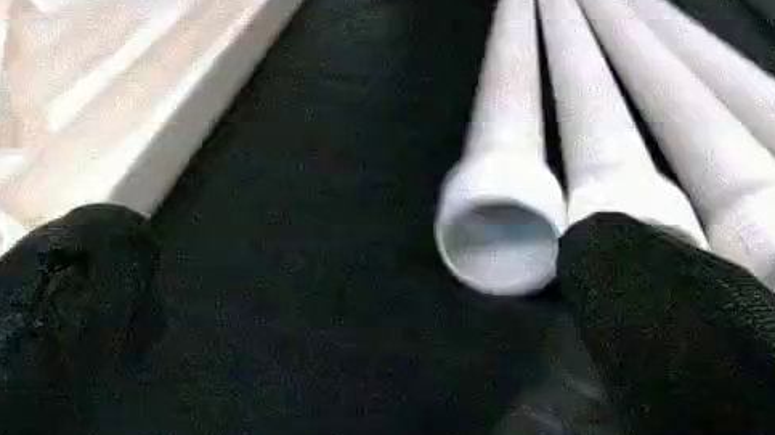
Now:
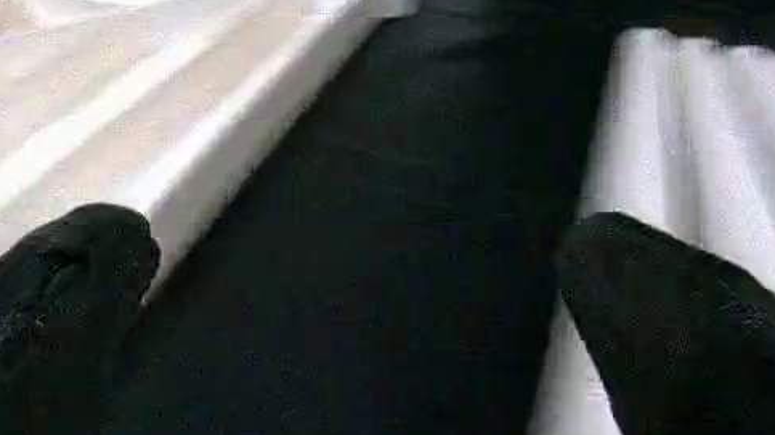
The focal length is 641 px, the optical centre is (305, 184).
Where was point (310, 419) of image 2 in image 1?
[310, 205]
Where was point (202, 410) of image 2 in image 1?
[240, 209]
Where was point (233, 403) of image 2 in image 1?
[259, 204]
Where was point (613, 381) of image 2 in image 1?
on the gripper
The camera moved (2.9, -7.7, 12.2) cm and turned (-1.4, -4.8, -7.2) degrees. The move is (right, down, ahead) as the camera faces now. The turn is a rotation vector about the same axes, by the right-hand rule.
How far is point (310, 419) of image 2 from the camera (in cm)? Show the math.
Match in image 1: (310, 205)
Lens distortion: small
Without the rotation = (310, 205) rotated by (1.4, 4.8, 7.2) degrees = (362, 193)
Shift in y = 193 - 419 = -226 px
Pixels from centre = 193 - 184 = 9 px
Depth = (focal length * move down - pixels from centre * move ahead) / shift = (641 * (-7.7) - 9 * 12.2) / (-226) = (-4935.7 - 109.8) / (-226) = -5045.5 / (-226) = 22.3 cm
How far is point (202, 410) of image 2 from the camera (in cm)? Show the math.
Match in image 1: (240, 209)
Lens distortion: small
Without the rotation = (240, 209) rotated by (1.4, 4.8, 7.2) degrees = (292, 188)
Shift in y = 188 - 410 = -222 px
Pixels from centre = 188 - 184 = 4 px
Depth = (focal length * move down - pixels from centre * move ahead) / shift = (641 * (-7.7) - 4 * 12.2) / (-222) = (-4935.7 - 48.8) / (-222) = -4984.5 / (-222) = 22.5 cm
